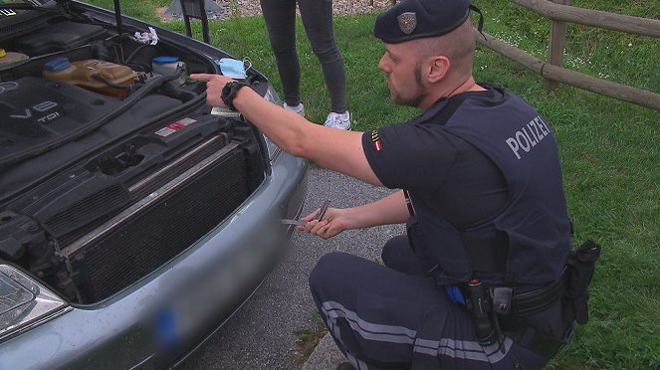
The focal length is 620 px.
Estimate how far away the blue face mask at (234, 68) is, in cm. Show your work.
Endpoints: (217, 64), (251, 65)
True span ≈ 15.6 cm
Span in the image = √((251 - 217)² + (65 - 64)²) = 34 px
Depth = focal length × true span / span in the image = 620 × 15.6 / 34 = 284.5 cm
